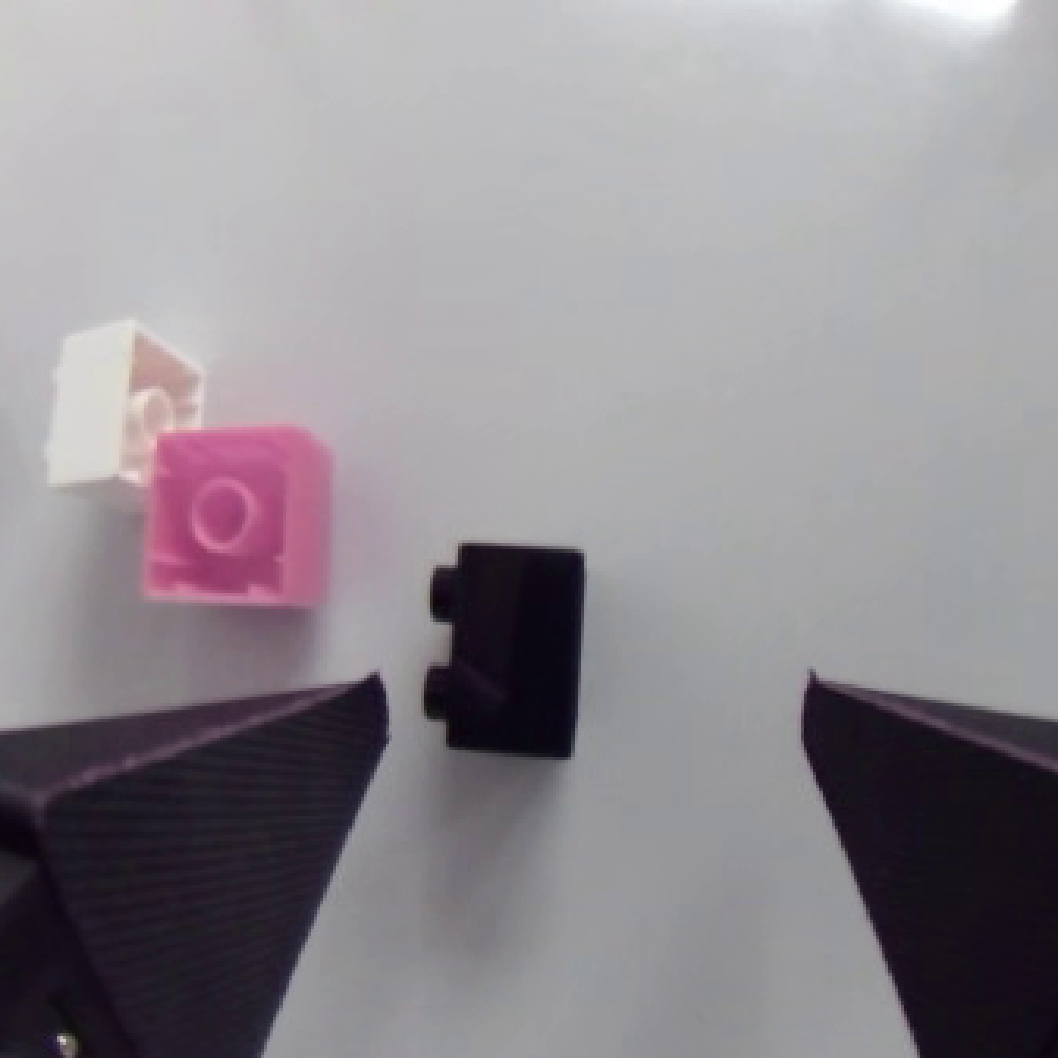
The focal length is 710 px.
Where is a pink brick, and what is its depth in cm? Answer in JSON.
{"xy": [237, 510], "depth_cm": 11.9}
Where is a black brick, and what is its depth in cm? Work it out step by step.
Position in the image: (503, 648)
Endpoints: (497, 752), (510, 548)
Span in pixels = √((510 - 497)² + (752 - 548)²) = 204 px
Real span ≈ 3.1 cm
Distance from the camera = focal length · real span / span in pixels = 710 · 3.1 / 204 = 10.8 cm
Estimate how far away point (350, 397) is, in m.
0.141
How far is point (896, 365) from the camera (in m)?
0.144
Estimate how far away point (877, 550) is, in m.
0.137
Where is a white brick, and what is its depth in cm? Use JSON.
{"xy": [124, 403], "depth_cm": 11.0}
